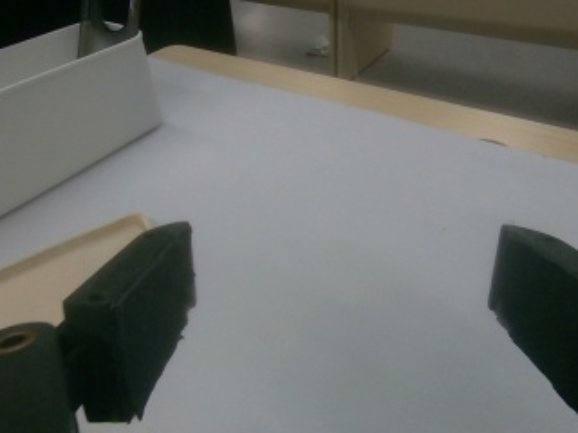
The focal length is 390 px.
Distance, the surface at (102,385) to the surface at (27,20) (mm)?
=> ~1120 mm
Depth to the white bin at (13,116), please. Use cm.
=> ~31.4 cm
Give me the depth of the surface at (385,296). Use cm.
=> ~25.0 cm
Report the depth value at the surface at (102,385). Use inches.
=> ~2.6 in
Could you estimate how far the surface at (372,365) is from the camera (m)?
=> ~0.218 m
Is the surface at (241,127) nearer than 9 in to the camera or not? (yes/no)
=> No
